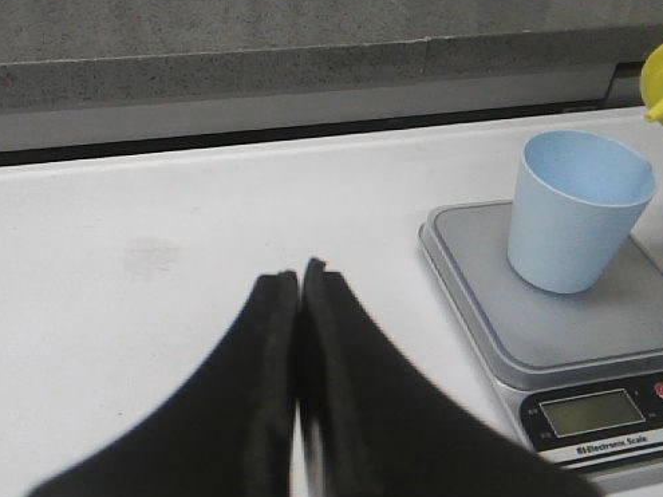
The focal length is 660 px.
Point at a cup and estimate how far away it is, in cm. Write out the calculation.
Location: (572, 231)
Endpoints: (532, 283), (605, 137)
Size in the image = √((605 − 532)² + (283 − 137)²) = 163 px
Physical size ≈ 10.1 cm
Depth = focal length × physical size / size in the image = 660 × 10.1 / 163 = 40.9 cm
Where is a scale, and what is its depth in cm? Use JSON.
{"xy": [608, 378], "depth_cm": 38.8}
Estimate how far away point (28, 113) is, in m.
0.549
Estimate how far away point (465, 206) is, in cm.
49.1
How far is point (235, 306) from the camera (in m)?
0.447
